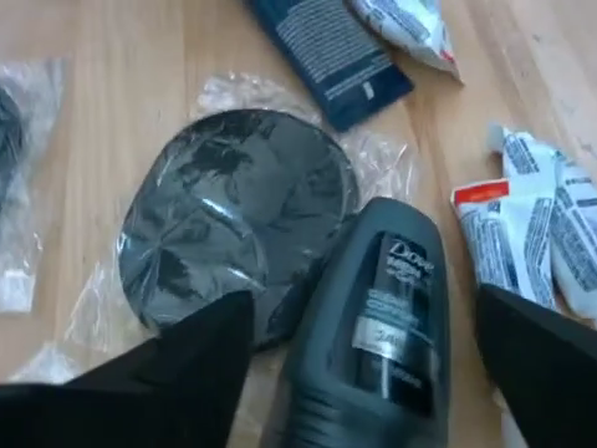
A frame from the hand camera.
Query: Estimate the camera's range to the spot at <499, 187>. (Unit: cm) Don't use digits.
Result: Fourteen centimetres
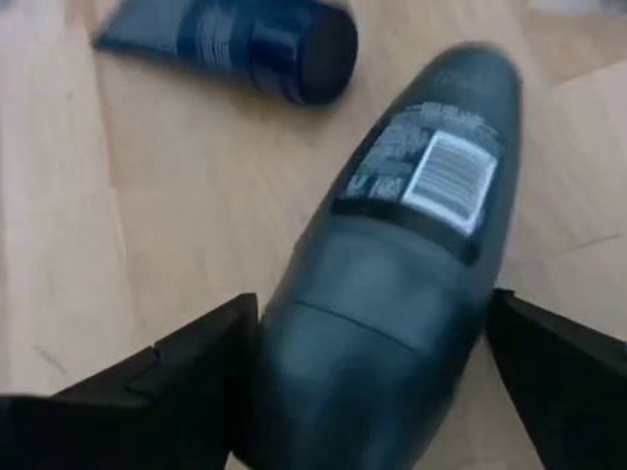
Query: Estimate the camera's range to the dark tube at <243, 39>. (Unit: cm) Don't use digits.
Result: Twelve centimetres
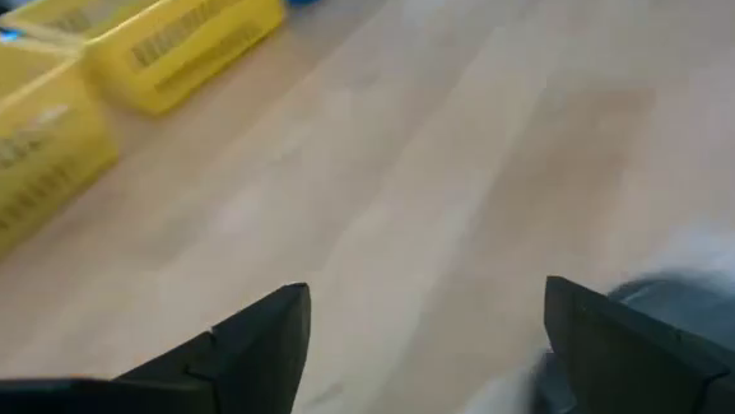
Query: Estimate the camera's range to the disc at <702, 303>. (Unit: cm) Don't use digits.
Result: Twelve centimetres
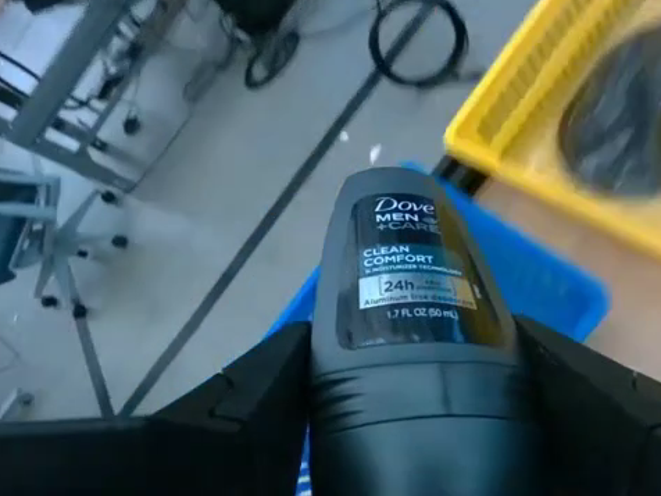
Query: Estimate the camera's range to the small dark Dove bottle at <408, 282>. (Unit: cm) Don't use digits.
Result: Nine centimetres
